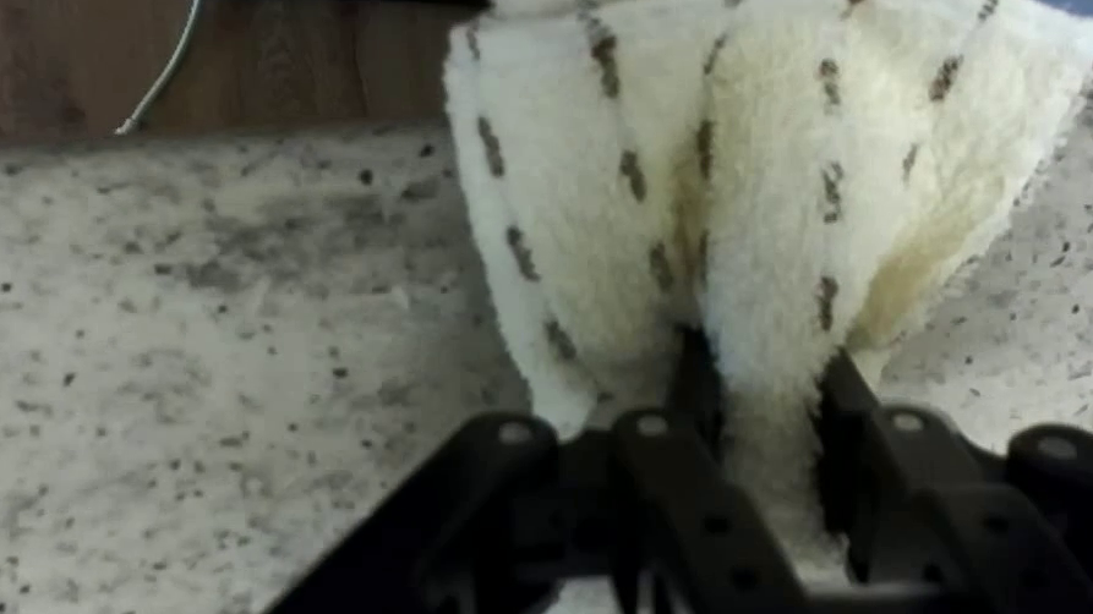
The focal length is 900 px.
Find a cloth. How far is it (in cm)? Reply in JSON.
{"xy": [770, 86], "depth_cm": 14.0}
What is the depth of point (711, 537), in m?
0.092
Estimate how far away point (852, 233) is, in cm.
14.1
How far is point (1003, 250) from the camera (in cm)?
18.4
